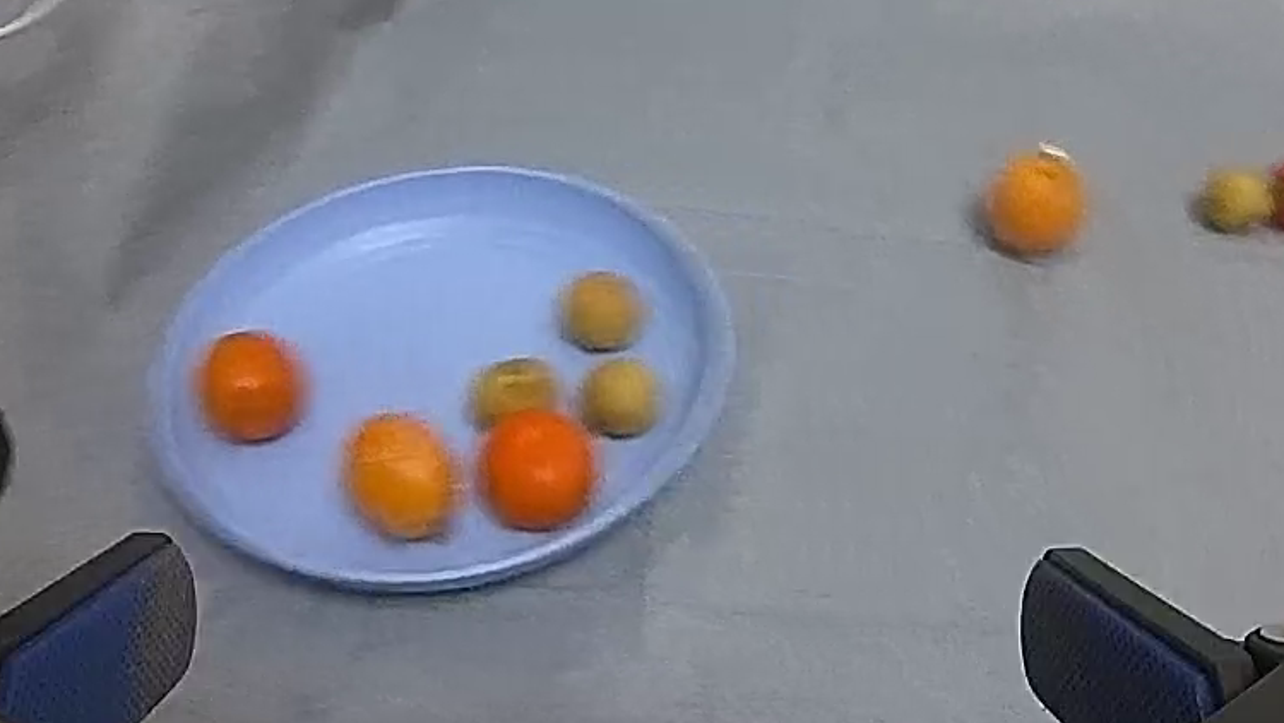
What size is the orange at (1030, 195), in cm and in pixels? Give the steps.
Real span ≈ 4.1 cm
Endpoints: (1024, 153), (1039, 258)
Span in the image = √((1039 - 1024)² + (258 - 153)²) = 106 px
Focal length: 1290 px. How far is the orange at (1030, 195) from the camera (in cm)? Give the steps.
Depth = focal length × real span / span in the image = 1290 × 4.1 / 106 = 49.9 cm
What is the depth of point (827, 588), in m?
0.375
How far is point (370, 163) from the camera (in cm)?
55.3
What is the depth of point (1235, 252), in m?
0.465
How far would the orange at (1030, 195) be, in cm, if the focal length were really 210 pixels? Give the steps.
Depth = focal length × real span / span in the image = 210 × 4.1 / 106 = 8.1 cm
